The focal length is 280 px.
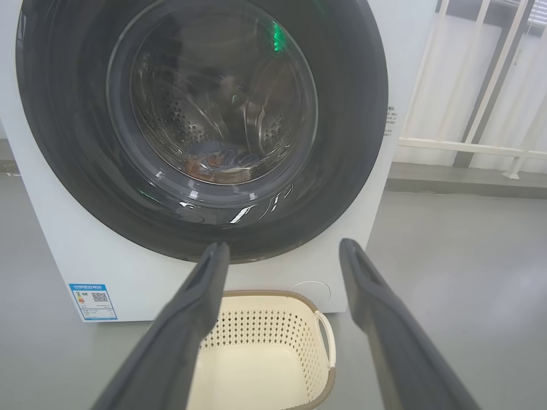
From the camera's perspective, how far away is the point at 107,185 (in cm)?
40.6

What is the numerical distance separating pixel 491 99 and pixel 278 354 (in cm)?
161.8

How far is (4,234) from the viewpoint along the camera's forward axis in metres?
0.84

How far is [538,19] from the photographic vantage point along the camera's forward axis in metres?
1.14

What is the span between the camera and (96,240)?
0.48 metres

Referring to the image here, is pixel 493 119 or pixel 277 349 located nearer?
pixel 277 349

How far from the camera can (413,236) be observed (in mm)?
1010

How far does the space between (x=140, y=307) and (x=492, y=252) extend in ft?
3.67

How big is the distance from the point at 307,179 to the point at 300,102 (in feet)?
0.38

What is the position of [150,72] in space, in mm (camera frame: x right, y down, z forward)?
(-175, -189, 398)

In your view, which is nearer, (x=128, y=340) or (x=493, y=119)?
(x=128, y=340)

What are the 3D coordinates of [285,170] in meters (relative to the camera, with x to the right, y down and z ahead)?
(0.020, -0.056, 0.458)

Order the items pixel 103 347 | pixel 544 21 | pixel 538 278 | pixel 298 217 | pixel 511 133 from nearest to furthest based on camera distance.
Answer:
pixel 298 217
pixel 103 347
pixel 538 278
pixel 544 21
pixel 511 133

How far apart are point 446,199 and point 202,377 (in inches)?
52.24

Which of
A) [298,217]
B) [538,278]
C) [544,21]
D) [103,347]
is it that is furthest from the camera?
[544,21]

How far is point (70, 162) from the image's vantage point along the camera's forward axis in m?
0.38

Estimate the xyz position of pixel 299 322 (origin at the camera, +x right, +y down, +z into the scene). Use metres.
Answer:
(0.052, 0.232, 0.545)

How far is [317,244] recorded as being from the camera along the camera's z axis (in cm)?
53.2

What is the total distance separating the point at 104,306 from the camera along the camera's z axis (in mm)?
569

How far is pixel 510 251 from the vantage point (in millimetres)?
949

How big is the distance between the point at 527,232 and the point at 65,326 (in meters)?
1.59

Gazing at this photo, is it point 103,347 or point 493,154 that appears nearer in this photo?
point 103,347

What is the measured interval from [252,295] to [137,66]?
42.6 centimetres
